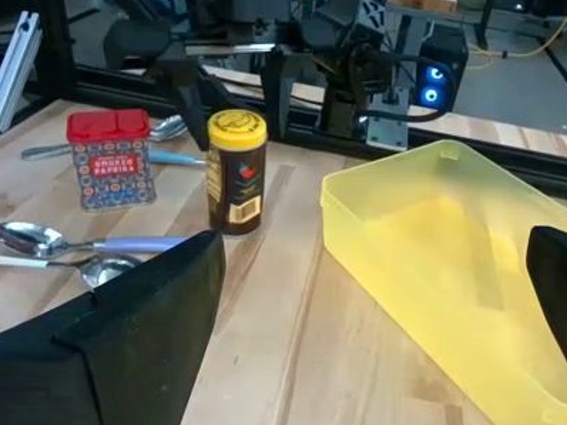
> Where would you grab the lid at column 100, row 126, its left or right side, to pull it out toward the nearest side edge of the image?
Left.
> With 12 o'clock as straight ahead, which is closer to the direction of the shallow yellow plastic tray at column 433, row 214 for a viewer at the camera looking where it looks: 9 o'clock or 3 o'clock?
3 o'clock.
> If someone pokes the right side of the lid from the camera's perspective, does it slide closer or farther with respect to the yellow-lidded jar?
Farther.
